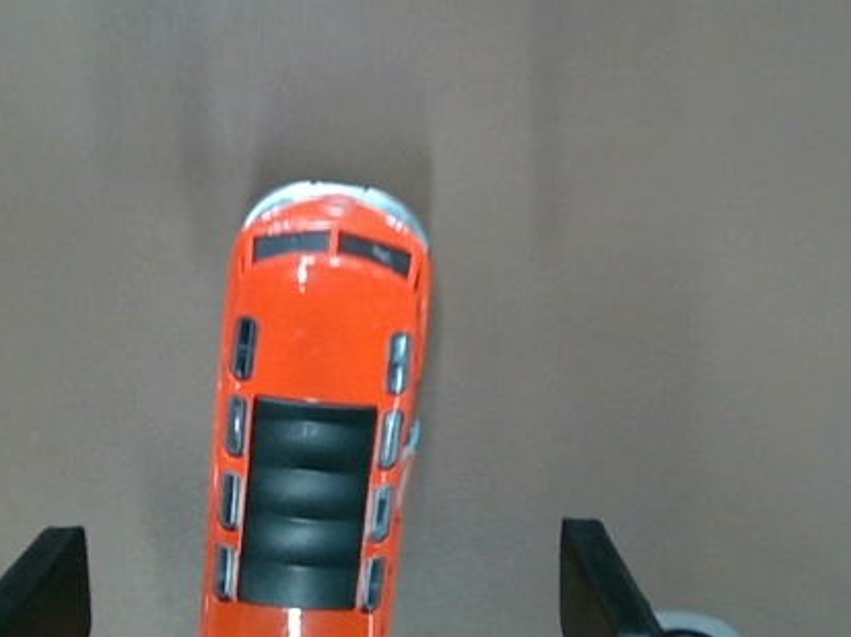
Please check if the fingers are aligned to the bus at (316, 456) within 1.2 in.

Yes.

Along the approach vector, what's the offset from the TCP to the bus at (316, 456) (inches)? Digits only.

0.3

